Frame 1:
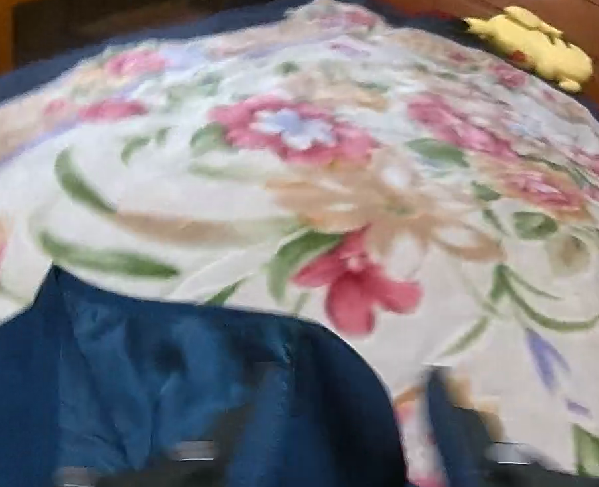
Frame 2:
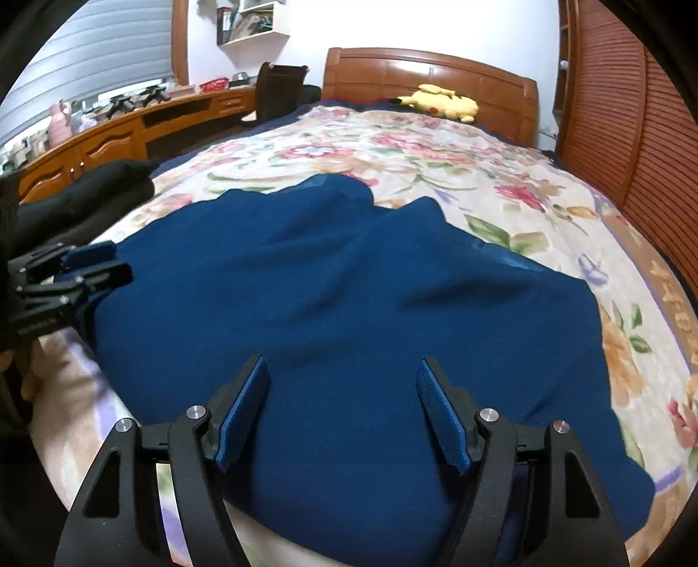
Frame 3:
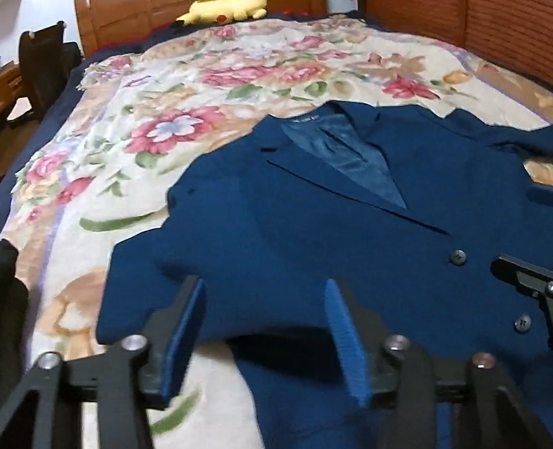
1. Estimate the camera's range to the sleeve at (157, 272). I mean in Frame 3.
282 millimeters
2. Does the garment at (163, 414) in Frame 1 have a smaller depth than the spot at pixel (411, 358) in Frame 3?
no
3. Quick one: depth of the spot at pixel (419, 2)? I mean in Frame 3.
936 millimeters
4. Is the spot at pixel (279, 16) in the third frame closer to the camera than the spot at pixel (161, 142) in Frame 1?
no
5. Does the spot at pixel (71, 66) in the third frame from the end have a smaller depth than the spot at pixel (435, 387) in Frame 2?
no
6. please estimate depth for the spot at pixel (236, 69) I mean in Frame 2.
1562 millimeters
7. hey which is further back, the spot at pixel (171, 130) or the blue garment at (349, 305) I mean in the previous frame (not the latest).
the spot at pixel (171, 130)
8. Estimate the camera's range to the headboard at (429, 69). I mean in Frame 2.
1217 millimeters
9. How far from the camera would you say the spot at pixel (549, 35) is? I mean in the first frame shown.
1071 millimeters
